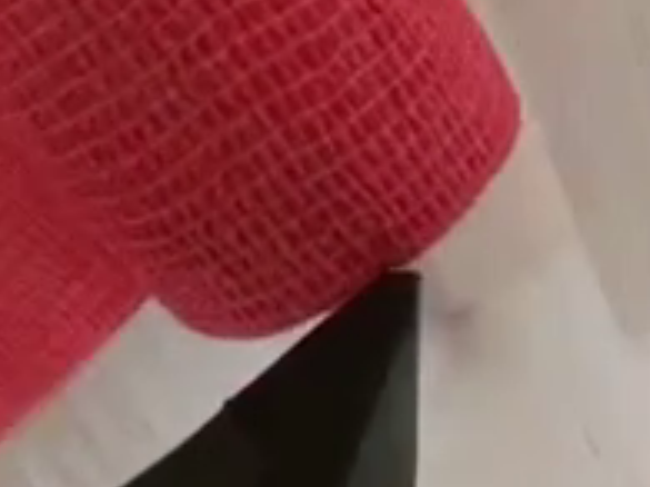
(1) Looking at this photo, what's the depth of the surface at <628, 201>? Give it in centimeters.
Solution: 16.9
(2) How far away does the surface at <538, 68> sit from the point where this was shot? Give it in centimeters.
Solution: 15.6
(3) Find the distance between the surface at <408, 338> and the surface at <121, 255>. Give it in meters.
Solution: 0.050
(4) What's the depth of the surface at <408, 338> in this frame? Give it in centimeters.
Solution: 9.6
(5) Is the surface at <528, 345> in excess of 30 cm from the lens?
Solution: No
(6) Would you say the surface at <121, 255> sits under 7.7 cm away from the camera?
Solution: No
